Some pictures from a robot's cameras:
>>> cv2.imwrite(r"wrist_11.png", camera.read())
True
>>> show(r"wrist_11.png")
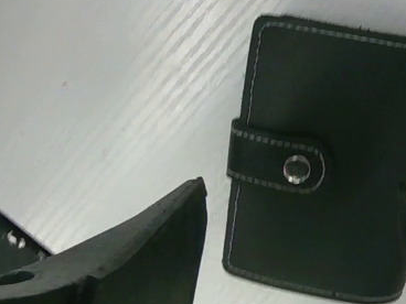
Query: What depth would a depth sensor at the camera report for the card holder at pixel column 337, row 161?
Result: Around 16.9 centimeters.
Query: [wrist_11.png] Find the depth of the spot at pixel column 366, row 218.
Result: Around 17.2 centimeters.
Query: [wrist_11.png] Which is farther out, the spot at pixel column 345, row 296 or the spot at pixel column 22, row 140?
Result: The spot at pixel column 22, row 140.
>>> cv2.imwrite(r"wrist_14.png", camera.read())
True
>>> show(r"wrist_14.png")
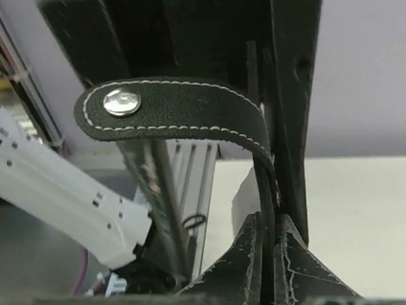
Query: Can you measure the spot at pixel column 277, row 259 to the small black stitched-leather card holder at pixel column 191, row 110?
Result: Around 4.7 centimeters.
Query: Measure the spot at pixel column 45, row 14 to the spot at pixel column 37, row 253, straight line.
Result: Around 59.3 centimeters.
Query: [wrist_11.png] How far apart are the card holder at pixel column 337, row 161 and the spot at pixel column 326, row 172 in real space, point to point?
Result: Around 0.6 centimeters.
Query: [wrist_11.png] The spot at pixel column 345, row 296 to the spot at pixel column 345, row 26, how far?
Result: Around 10.4 centimeters.
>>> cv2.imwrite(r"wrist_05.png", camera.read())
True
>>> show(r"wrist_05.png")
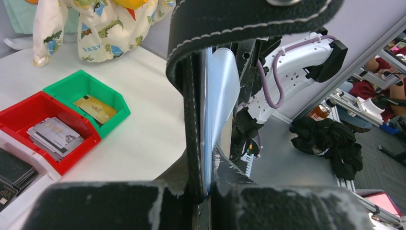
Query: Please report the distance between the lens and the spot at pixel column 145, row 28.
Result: Around 76.0 centimeters.
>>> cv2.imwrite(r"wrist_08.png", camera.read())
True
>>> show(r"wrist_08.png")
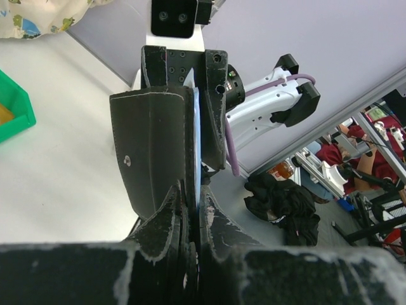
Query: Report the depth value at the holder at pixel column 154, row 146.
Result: Around 15.7 centimeters.
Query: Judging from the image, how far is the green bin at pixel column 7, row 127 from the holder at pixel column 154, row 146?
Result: Around 46.8 centimeters.
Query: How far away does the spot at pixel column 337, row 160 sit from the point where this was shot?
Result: Around 157.2 centimeters.
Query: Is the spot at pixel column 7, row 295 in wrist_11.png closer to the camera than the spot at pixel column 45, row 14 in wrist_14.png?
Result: Yes.
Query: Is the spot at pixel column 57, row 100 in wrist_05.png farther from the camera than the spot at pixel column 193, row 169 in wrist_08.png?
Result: Yes.
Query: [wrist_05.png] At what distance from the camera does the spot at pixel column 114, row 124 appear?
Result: Around 57.8 centimeters.
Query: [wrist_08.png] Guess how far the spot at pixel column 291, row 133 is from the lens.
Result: Around 90.5 centimeters.
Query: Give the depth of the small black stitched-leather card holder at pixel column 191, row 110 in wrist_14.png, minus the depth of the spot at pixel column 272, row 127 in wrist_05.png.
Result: -76.5 centimeters.
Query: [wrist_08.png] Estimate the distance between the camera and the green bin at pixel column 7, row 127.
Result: Around 48.7 centimeters.
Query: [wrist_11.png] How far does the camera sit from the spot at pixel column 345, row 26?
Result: Around 16.0 centimeters.
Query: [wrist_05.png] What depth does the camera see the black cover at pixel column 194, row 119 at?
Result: Around 7.4 centimeters.
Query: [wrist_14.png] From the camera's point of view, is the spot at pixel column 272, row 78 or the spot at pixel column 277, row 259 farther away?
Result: The spot at pixel column 272, row 78.
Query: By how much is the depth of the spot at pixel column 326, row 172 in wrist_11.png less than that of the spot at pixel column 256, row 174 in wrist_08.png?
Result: 82.1 centimeters.
